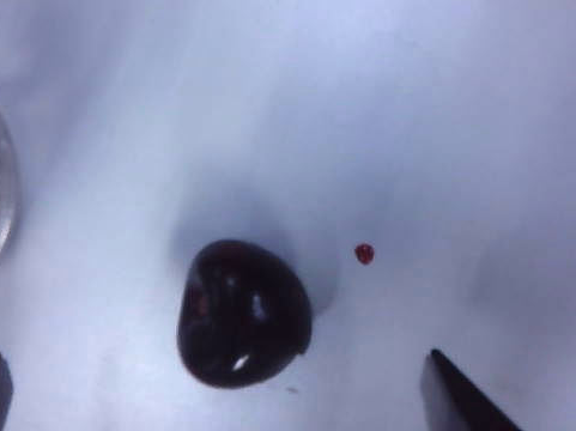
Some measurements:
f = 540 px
I want to know how far the cherry at (244, 323) is from the camera. Roughly is fine. -> 11 cm
Looking at the picture, what's the actual width of the cherry at (244, 323)? Roughly is fine. -> 3 cm
